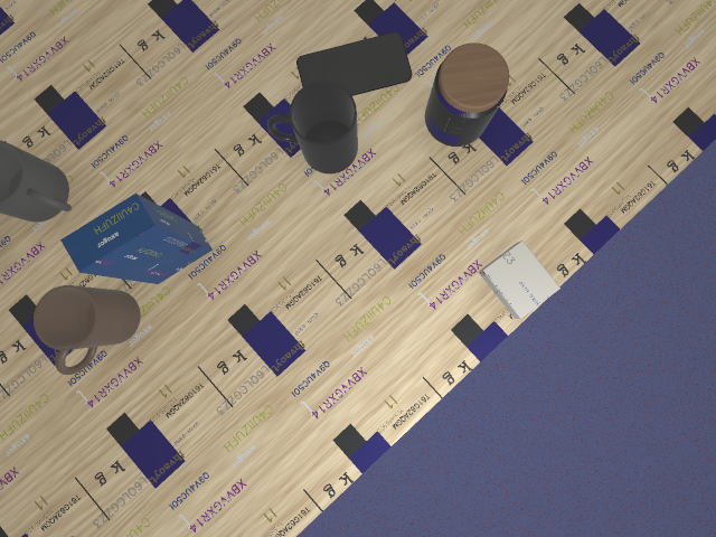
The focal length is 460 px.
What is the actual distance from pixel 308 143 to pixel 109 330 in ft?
1.111

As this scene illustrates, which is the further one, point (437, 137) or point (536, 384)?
point (536, 384)

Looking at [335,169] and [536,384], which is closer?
[335,169]

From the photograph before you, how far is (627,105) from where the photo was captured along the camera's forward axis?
2.170 feet

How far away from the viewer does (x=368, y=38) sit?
2.199ft

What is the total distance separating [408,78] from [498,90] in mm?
166

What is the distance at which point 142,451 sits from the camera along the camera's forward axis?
2.042ft

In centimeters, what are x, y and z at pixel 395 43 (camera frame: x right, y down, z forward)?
(5.5, -32.9, 66.8)

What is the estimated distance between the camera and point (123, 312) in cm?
59.7

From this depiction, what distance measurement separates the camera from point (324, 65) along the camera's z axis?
0.666 meters

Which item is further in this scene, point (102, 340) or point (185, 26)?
point (185, 26)

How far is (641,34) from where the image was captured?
2.205ft

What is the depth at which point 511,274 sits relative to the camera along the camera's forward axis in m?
0.612

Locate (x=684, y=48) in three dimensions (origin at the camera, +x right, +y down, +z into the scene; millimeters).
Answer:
(477, -322, 669)

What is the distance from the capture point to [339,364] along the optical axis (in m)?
0.630

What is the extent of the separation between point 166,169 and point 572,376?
4.530 ft

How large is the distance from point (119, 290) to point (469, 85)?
540mm

